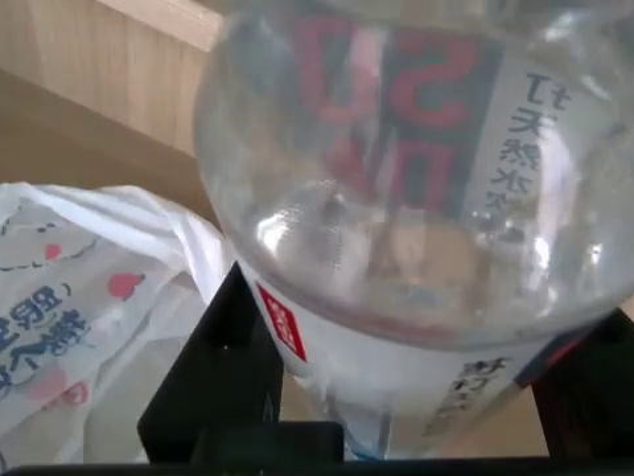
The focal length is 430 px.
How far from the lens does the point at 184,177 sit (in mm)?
443

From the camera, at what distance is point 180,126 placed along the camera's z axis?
0.399 m

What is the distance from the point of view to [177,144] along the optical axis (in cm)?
41.5

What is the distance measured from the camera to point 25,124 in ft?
1.443
